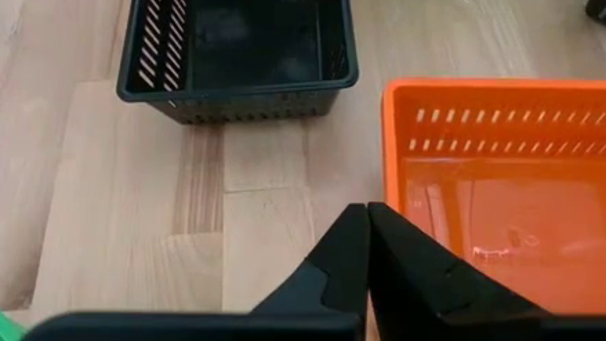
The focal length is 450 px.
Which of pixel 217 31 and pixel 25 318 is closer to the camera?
pixel 25 318

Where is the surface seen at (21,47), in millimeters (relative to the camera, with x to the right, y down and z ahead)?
(-178, -78, 285)

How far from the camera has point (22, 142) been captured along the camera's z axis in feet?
0.849

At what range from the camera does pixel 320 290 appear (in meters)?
0.065

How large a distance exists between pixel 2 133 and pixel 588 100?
306 millimetres

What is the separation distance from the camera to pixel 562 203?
224mm

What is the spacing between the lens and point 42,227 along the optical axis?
23.9 cm

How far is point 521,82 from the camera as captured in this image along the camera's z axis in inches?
7.25

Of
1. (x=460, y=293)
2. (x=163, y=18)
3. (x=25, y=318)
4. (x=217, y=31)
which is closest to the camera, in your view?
(x=460, y=293)

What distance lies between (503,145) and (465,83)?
0.182ft

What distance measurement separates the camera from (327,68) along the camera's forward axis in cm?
25.1

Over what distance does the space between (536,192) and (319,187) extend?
111 mm

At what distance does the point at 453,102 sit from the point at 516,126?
38 millimetres

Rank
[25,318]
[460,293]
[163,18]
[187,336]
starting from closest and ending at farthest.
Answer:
[187,336], [460,293], [25,318], [163,18]

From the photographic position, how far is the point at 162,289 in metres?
0.223

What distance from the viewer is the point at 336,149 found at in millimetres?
245

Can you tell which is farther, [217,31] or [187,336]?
[217,31]

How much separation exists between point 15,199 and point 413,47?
0.239 m

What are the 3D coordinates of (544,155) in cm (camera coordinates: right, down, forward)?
(12.6, -0.8, 22.9)

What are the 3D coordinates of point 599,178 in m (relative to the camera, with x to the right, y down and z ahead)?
(0.154, 0.004, 0.227)

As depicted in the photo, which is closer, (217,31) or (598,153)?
(598,153)

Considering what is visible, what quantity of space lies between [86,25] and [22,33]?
0.041 metres

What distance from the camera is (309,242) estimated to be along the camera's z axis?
22.7cm
